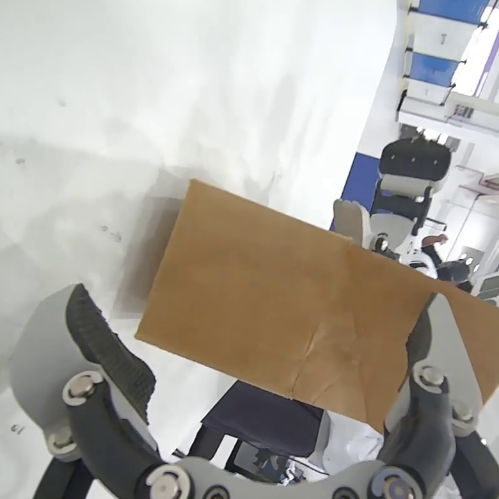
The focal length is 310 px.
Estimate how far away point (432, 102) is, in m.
5.62
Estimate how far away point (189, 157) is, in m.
0.16
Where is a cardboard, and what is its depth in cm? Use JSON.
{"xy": [260, 295], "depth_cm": 15.3}
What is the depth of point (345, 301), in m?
0.15
